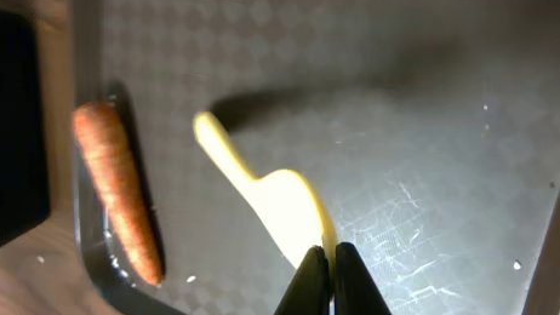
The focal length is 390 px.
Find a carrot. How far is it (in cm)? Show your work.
Position in the image: (101, 136)
Opposite edges: (88, 103), (156, 283)
Apparent span = √((156 - 88)² + (283 - 103)²) = 192 px
True span ≈ 12.7 cm
Depth = focal length · true span / apparent span = 390 · 12.7 / 192 = 25.8 cm
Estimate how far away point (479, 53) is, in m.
0.168
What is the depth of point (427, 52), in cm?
17.7
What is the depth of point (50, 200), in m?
0.316
